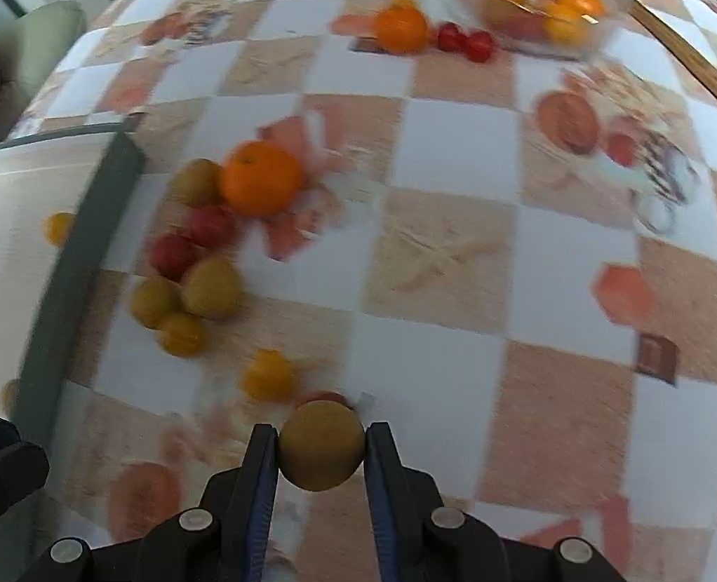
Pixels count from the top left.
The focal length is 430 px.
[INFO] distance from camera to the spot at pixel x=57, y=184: 24.5 cm.
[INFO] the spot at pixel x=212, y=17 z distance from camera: 30.7 cm.
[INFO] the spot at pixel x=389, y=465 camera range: 9.7 cm.
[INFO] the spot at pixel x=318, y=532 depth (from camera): 15.2 cm.
